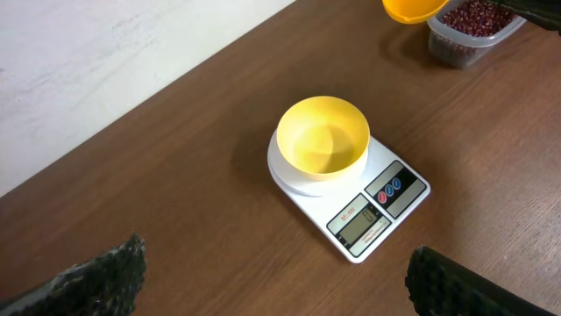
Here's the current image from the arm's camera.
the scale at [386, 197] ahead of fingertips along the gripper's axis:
25.0 cm
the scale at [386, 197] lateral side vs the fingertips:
right
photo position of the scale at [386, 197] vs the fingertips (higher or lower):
higher
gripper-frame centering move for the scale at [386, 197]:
14.1 cm right and 14.4 cm down
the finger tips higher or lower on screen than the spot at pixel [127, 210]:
lower
